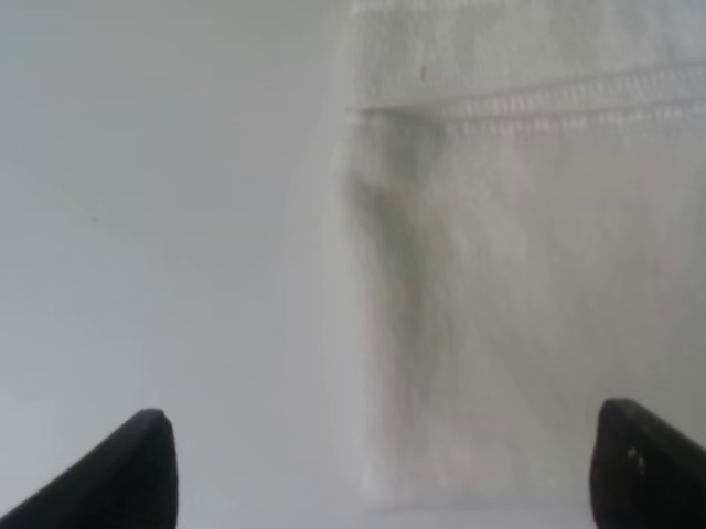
depth from camera for the spot at (252,81)
In cm, please. Number only. -> 29.2
What's the straight distance from the spot at (252,81) over to the spot at (319,496) (cm)? Number only. -> 17.4
Tell me how far into the scene the spot at (319,496) sits, measured from the camera. In cm, please. Number only. -> 25.5
How far away from the viewer does the spot at (168,83) sit (cm)? Number only. -> 29.7
